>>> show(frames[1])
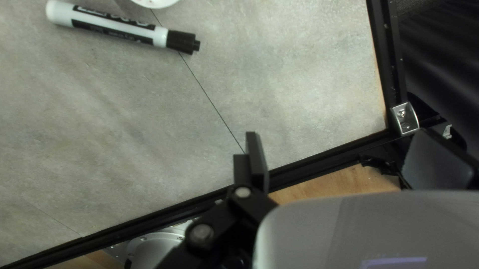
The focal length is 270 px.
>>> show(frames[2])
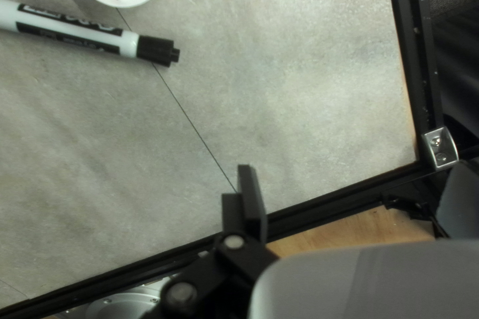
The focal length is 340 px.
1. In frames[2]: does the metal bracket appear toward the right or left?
Right.
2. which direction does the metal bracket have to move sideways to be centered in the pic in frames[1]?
Left.
